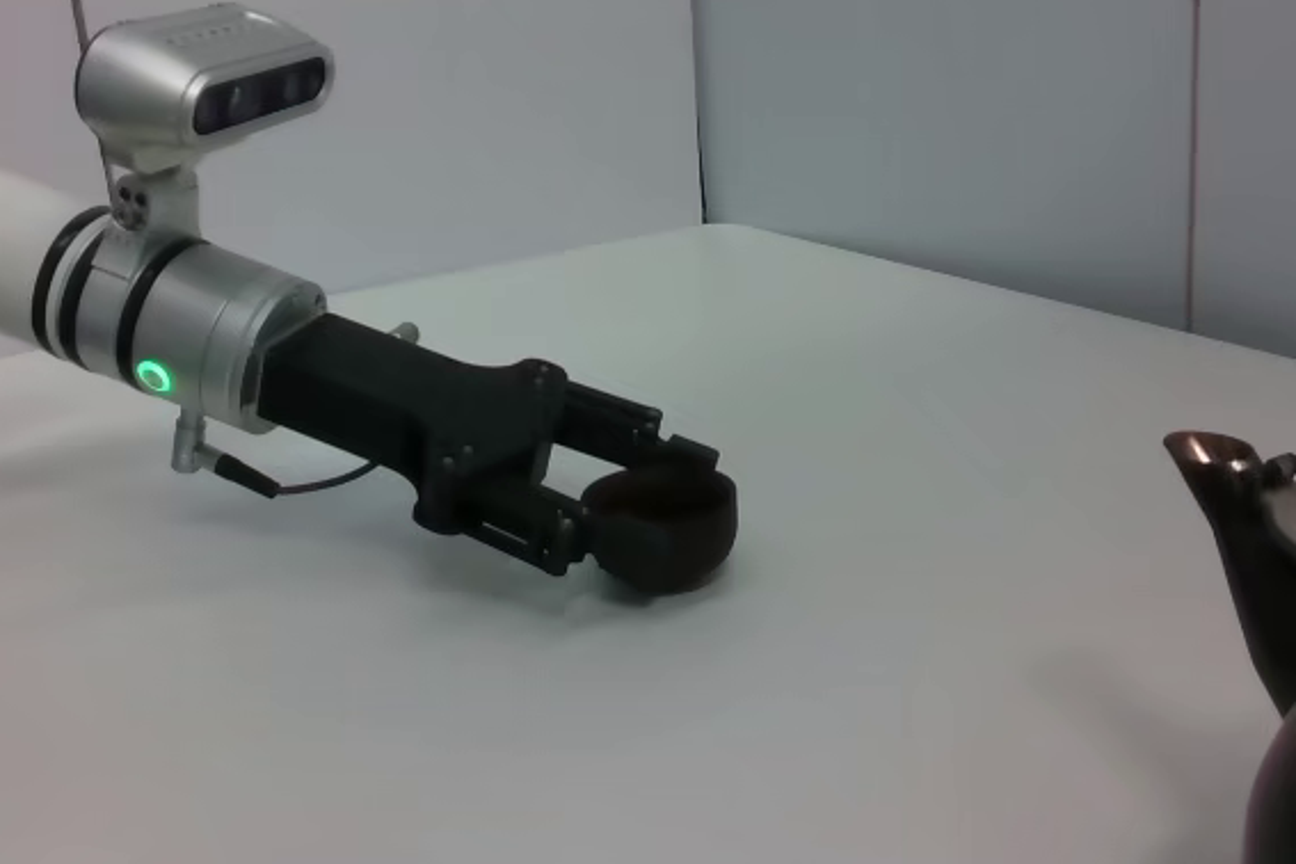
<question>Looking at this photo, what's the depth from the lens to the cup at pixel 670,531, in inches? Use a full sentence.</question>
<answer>The cup at pixel 670,531 is at a depth of 16.7 inches.</answer>
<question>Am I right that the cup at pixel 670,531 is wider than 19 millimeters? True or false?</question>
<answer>True.</answer>
